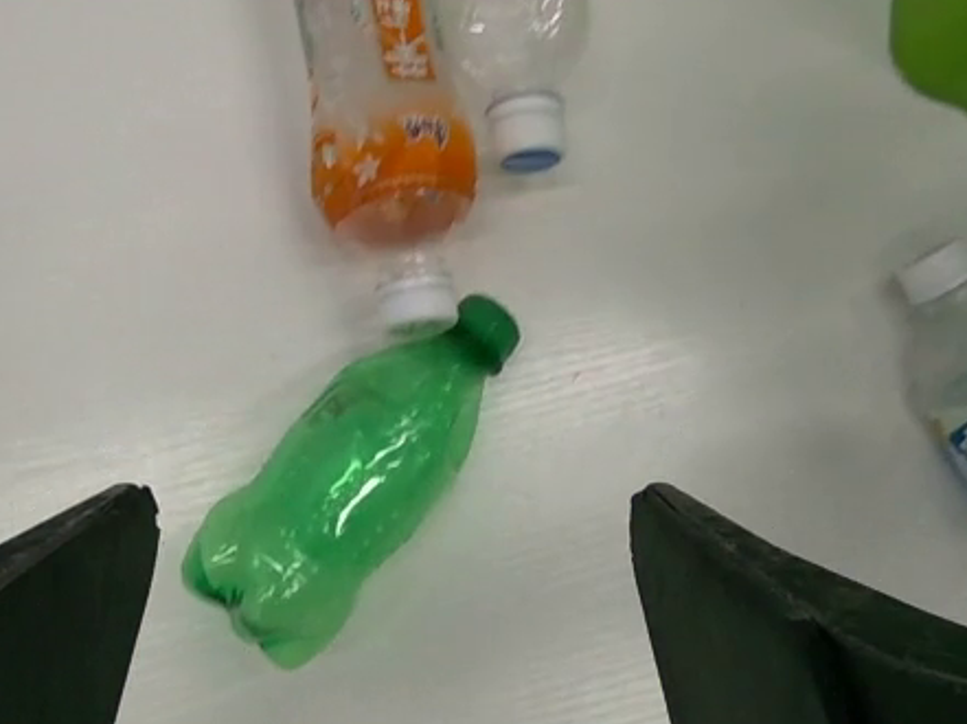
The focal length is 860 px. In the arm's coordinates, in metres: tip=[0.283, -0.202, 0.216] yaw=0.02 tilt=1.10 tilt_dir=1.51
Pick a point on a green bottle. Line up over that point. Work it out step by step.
Green bottle: at (347, 512)
Going straight down, the gripper lands at: (348, 536)
Gap right in the picture ≈ 0.000 m
Gap up in the picture ≈ 0.008 m
Picture right, in the arm's axes = (cos(yaw), sin(yaw)) = (cos(0.02), sin(0.02)) = (1.000, 0.020)
Picture up, in the arm's axes = (-sin(yaw), cos(yaw)) = (-0.020, 1.000)
Move = gap right × picture right + gap up × picture up = 0.000 × (1.000, 0.020) + 0.008 × (-0.020, 1.000) = (0.000, 0.008) m
New position = tip + move = (0.283, -0.202) + (0.000, 0.008) = (0.283, -0.194) m
Distance to move = √(0.000² + 0.008²) = 0.008 m
Lined up already (within 0.02 m)? 0.008 < 0.02, so yes
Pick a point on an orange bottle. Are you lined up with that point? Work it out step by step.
Orange bottle: at (371, 60)
Going straight down, the gripper lands at: (348, 536)
Gap right in the picture ≈ 0.005 m
Gap up in the picture ≈ 0.172 m
Picture right, in the arm's axes = (cos(yaw), sin(yaw)) = (cos(0.02), sin(0.02)) = (1.000, 0.020)
Picture up, in the arm's axes = (-sin(yaw), cos(yaw)) = (-0.020, 1.000)
Move = gap right × picture right + gap up × picture up = 0.005 × (1.000, 0.020) + 0.172 × (-0.020, 1.000) = (0.002, 0.172) m
New position = tip + move = (0.283, -0.202) + (0.002, 0.172) = (0.285, -0.030) m
Distance to move = √(0.002² + 0.172²) = 0.172 m
Lined up (within 0.02 m)? 0.172 ≥ 0.02, so no
